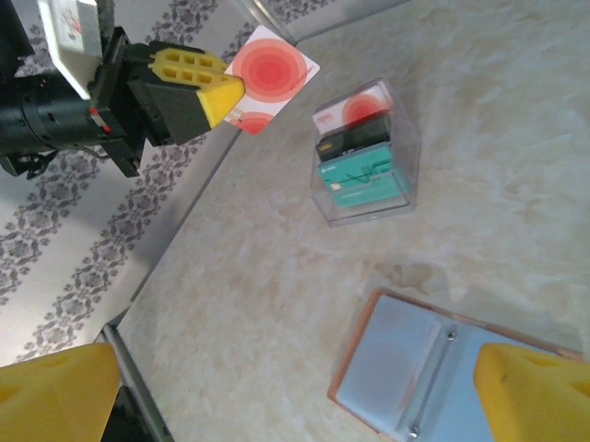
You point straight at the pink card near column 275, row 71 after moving 1.4 centimeters to the left and 5.9 centimeters up.
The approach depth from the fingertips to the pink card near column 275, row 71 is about 21.7 centimeters.
